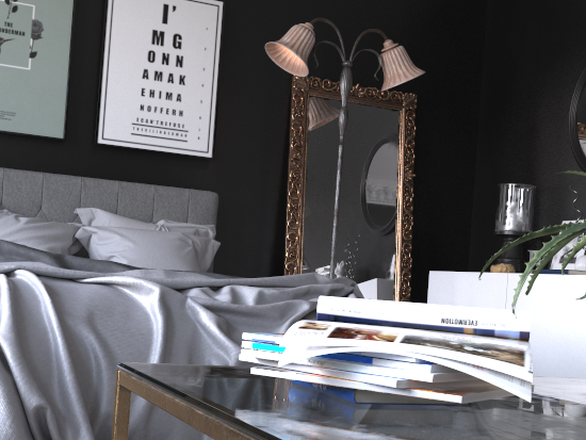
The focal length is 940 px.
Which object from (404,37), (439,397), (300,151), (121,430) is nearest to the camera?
(439,397)

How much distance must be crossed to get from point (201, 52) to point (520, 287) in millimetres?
5487

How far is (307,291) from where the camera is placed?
3924 mm

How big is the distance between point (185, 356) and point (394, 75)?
3251 mm

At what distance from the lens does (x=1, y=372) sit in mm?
3068

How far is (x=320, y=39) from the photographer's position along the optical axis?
22.3ft

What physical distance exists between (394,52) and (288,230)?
4.55 feet

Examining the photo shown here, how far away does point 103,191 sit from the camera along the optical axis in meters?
6.01

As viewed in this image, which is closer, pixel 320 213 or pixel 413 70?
pixel 413 70

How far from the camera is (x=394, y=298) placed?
6761 millimetres

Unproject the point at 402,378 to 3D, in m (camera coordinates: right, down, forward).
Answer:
(0.14, 0.20, 1.17)

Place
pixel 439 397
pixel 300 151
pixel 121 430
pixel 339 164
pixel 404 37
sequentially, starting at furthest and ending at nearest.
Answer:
pixel 404 37
pixel 300 151
pixel 339 164
pixel 121 430
pixel 439 397

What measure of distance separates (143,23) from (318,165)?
1501 millimetres

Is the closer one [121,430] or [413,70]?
[121,430]

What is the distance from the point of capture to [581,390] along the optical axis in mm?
1687

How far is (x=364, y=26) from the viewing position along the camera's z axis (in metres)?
6.93

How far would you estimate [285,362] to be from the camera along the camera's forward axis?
3.93ft

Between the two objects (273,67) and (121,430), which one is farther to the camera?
(273,67)

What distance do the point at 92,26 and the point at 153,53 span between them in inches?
16.4

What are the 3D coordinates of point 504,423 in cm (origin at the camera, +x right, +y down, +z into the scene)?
(26, 25, 116)

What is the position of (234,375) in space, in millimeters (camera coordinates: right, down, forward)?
(-95, 254, 1532)

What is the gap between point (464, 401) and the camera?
113cm

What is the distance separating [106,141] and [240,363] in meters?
3.03
